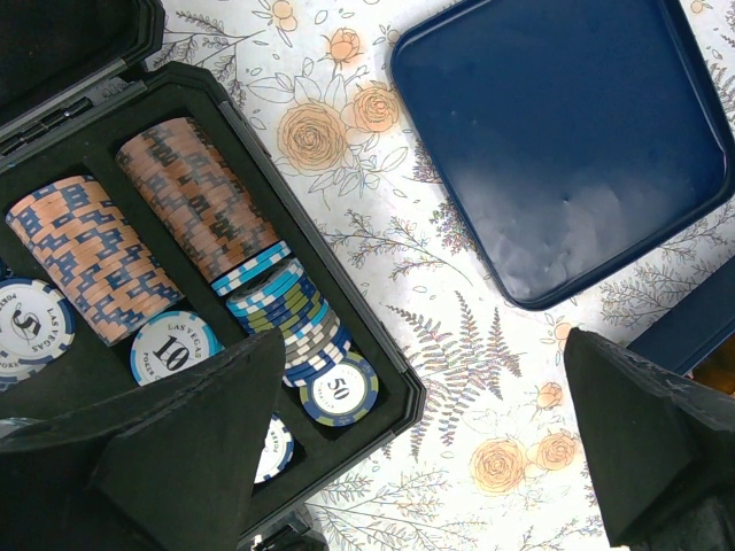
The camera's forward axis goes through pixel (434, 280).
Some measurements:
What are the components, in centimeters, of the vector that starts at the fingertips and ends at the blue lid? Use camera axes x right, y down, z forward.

[8.1, -13.8, 16.1]

